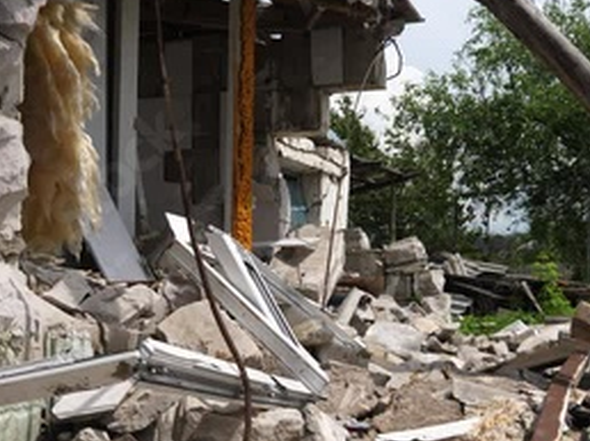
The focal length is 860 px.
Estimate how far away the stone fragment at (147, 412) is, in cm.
341.0
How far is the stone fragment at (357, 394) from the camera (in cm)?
453.9
